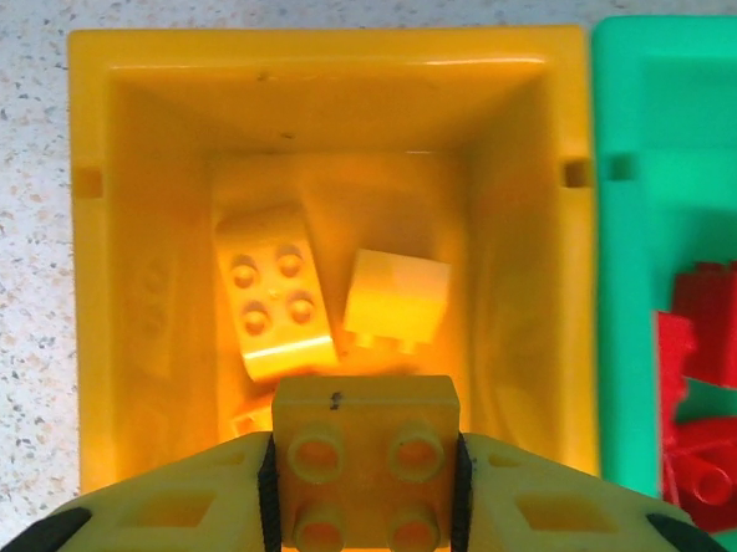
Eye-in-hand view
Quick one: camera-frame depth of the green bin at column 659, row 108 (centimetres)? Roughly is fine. 14 cm
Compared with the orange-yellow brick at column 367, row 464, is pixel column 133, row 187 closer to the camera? no
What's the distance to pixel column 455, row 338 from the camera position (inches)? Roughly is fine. 7 in
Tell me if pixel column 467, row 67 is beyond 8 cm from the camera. yes
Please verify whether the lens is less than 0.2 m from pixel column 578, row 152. yes
